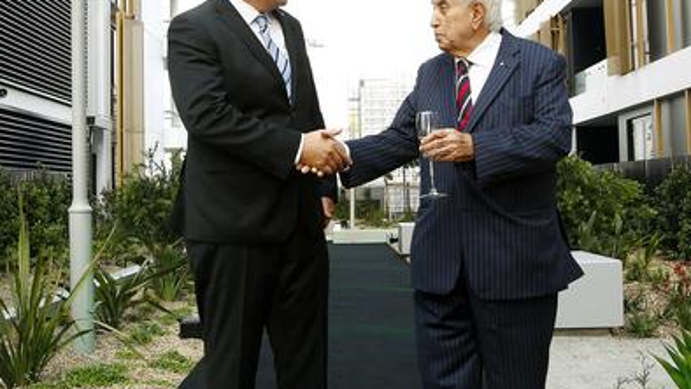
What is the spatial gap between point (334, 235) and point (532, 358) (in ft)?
63.2

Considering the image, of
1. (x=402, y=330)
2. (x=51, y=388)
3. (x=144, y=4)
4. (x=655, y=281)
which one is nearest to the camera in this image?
(x=51, y=388)

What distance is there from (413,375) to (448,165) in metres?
2.68

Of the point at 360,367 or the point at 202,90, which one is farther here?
the point at 360,367

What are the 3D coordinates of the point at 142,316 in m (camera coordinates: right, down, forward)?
(-1.89, 1.14, 7.06)

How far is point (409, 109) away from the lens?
2.89 meters

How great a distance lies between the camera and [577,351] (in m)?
5.76

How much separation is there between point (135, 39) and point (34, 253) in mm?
12992

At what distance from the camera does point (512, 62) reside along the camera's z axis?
2.57 metres

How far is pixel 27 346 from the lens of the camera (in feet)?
14.6

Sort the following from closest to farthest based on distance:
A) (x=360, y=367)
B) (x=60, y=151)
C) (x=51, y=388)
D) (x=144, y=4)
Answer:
(x=51, y=388), (x=360, y=367), (x=60, y=151), (x=144, y=4)

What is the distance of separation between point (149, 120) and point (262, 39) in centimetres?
2454

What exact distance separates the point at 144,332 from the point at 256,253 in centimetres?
394

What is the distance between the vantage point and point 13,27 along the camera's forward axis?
1645cm

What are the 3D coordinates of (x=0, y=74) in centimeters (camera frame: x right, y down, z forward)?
(-710, -247, 1581)

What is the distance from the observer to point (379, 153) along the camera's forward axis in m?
2.79

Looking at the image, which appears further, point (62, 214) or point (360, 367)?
point (62, 214)

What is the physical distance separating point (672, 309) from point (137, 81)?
18462 millimetres

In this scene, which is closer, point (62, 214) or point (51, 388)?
point (51, 388)

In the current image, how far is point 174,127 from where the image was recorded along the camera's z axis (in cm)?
3108

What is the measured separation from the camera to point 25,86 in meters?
17.1

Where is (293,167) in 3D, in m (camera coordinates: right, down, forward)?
(-0.17, -0.09, 2.49)

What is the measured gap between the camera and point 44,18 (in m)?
18.7
